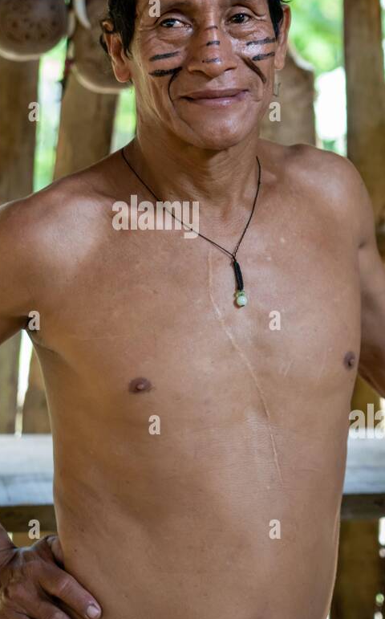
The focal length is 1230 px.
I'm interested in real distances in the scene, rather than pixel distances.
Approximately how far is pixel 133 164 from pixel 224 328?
286 millimetres

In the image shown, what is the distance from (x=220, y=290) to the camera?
5.74 feet

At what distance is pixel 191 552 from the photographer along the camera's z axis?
67.6 inches

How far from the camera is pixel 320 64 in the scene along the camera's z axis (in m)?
7.27

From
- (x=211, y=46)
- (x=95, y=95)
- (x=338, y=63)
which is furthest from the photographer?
(x=338, y=63)

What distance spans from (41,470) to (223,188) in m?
0.99

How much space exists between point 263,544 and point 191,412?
22 centimetres

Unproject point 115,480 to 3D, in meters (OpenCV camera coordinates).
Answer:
(-0.11, 0.24, 1.72)

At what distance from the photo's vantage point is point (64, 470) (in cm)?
178

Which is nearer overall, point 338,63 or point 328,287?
point 328,287

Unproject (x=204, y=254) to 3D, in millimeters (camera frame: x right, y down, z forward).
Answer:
(17, -78, 1761)

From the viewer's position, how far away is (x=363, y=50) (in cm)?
311

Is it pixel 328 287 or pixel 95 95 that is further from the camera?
pixel 95 95

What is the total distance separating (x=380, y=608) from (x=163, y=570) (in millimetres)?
1687

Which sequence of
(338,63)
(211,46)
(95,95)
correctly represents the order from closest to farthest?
(211,46)
(95,95)
(338,63)

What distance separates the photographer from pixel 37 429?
10.5 ft

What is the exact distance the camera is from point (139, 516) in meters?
1.72

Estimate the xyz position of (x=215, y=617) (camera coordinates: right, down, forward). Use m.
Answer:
(0.03, 0.43, 1.73)

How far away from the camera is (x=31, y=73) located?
120 inches

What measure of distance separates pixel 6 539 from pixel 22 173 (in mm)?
1438

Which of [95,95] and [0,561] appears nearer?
[0,561]

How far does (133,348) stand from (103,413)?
102mm

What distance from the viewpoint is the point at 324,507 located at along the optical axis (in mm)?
1816
